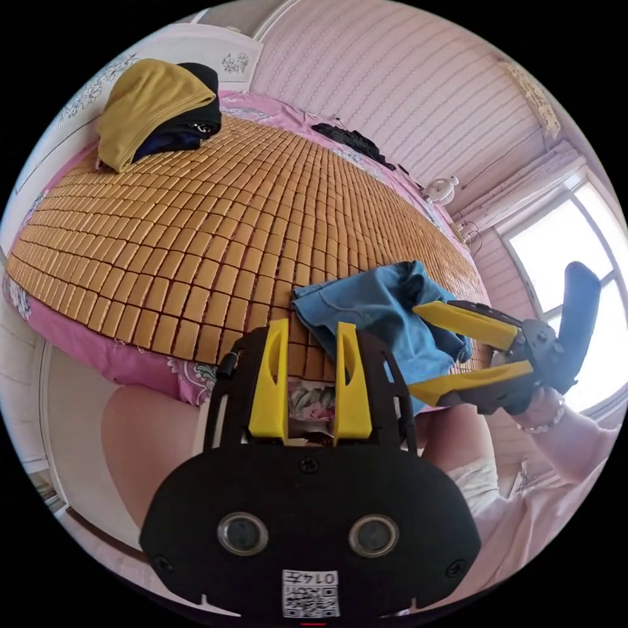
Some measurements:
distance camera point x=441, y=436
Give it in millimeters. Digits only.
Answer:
459
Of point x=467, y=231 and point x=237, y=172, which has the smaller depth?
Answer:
point x=237, y=172
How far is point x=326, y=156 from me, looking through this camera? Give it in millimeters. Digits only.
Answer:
672
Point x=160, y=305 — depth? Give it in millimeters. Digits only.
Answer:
202
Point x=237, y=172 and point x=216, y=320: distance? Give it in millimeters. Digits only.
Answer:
413
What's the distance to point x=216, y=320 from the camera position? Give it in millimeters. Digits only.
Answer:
240
